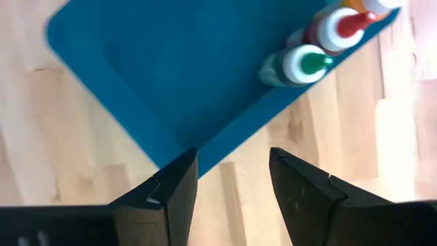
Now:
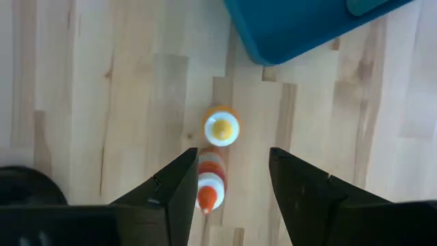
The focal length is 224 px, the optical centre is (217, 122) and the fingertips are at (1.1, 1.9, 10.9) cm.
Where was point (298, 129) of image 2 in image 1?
[245, 199]
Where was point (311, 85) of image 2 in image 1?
[246, 158]
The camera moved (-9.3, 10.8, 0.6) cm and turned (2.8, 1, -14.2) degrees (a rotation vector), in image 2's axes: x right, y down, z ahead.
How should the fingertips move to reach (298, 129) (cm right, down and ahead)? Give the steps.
Same point in image 1: (245, 199)
Lens distortion: small
With the camera's turn undone = (245, 199) rotated by (-2.8, -1, 14.2) degrees = (220, 215)
Disparity in y = 215 - 129 = 86 px
Pixels from centre = 215 - 122 = 93 px
Depth = (focal length * move down - pixels from centre * move ahead) / disparity = (224 * 10.8 - 93 * 0.6) / 86 = (2419.2 - 55.8) / 86 = 2363.4 / 86 = 27.5 cm
Right of the camera = (x - centre x) * depth / focal length = (298 - 217) * 27.5 / 224 = 9.9 cm
Down from the camera = (y - centre y) * depth / focal length = (129 - 122) * 27.5 / 224 = 0.9 cm
Offset = (right, down, depth) - fingertips = (9.9, 0.9, 27.5) - (1.1, 1.9, 10.9) = (8.8, -1.0, 16.6) cm
Is that point where the fingertips would close? no
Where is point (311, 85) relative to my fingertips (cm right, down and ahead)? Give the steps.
Same point in image 1: (246, 158)
Lens distortion: small
With the camera's turn undone = (246, 158) rotated by (-2.8, -1, 14.2) degrees = (231, 175)
Disparity in y = 175 - 85 = 90 px
Pixels from centre = 175 - 122 = 53 px
Depth = (focal length * move down - pixels from centre * move ahead) / disparity = (224 * 10.8 - 53 * 0.6) / 90 = (2419.2 - 31.8) / 90 = 2387.4 / 90 = 26.5 cm
Right of the camera = (x - centre x) * depth / focal length = (311 - 217) * 26.5 / 224 = 11.1 cm
Down from the camera = (y - centre y) * depth / focal length = (85 - 122) * 26.5 / 224 = -4.4 cm
Offset = (right, down, depth) - fingertips = (11.1, -4.4, 26.5) - (1.1, 1.9, 10.9) = (10.0, -6.3, 15.6) cm
Is that point where the fingertips would close? no
